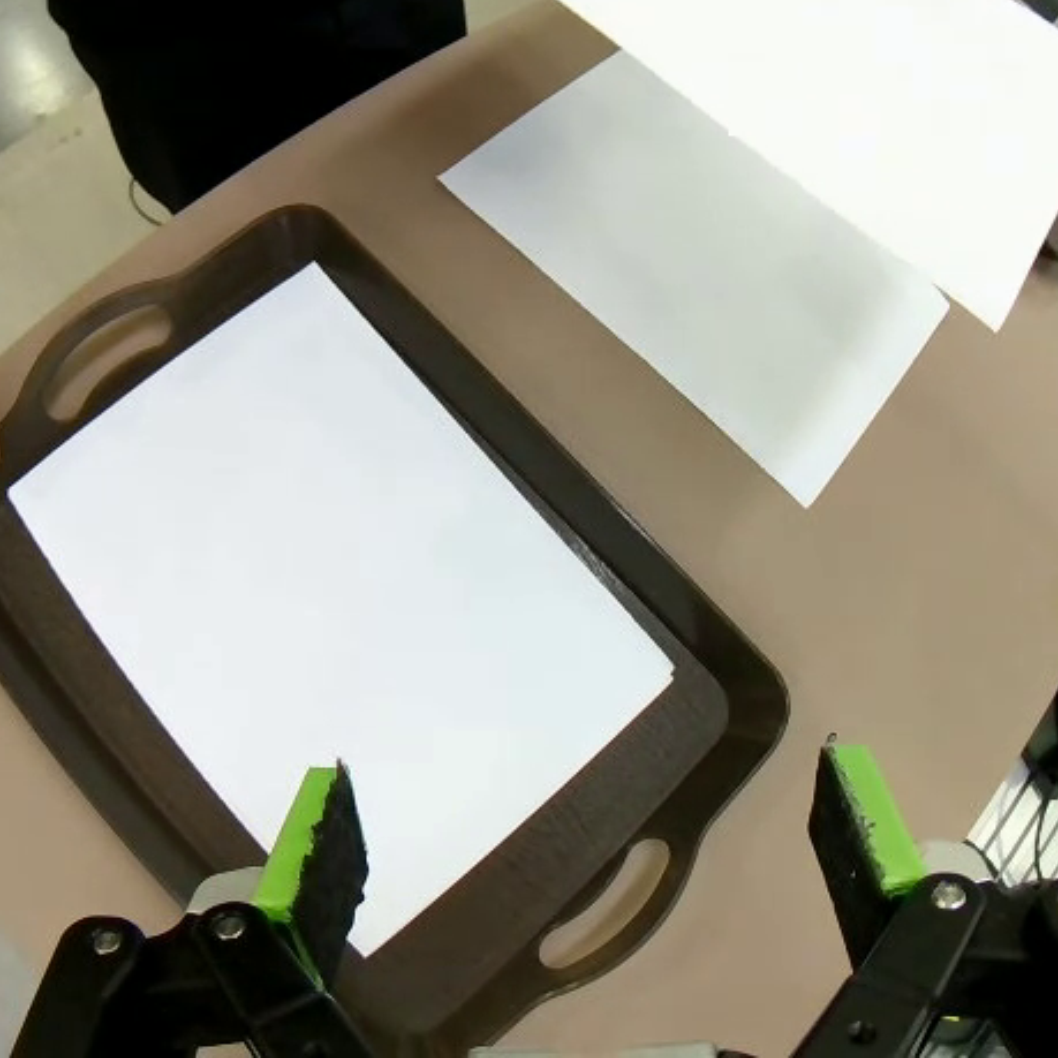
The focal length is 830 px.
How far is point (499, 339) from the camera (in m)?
0.455
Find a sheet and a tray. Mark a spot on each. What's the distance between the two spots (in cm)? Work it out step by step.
Sheet: pixel (284, 540), depth ≈ 40.2 cm
Tray: pixel (459, 976), depth ≈ 37.3 cm
Difference across the image ≈ 23.4 cm
Depth difference = 40.2 - 37.3 = 2.9 cm
Distance = sqrt(difference across the image^2 + depth difference^2) = sqrt(23.4^2 + 2.9^2) = 23.6 cm
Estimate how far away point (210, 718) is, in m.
0.375
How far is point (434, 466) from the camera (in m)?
0.426
